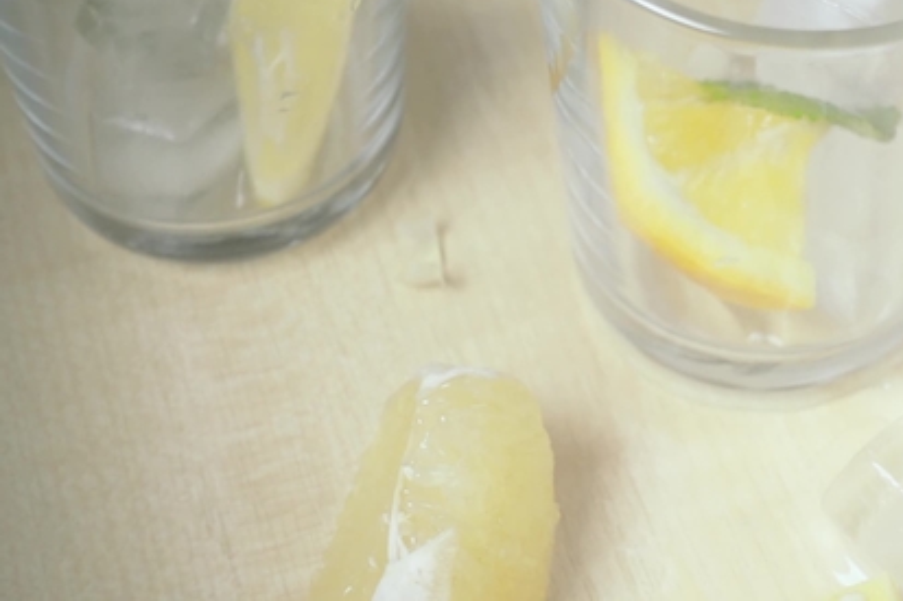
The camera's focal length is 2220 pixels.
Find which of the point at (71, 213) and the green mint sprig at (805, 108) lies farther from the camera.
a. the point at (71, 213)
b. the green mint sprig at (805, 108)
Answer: a.
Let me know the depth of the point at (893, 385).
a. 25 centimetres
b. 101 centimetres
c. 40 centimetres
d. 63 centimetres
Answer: c.
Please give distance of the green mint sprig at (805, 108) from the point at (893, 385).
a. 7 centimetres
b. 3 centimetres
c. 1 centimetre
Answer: a.
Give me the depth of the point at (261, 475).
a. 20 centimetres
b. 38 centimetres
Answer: b.
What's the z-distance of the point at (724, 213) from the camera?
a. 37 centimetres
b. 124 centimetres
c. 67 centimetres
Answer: a.
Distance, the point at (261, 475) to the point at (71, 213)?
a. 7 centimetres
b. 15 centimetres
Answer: a.
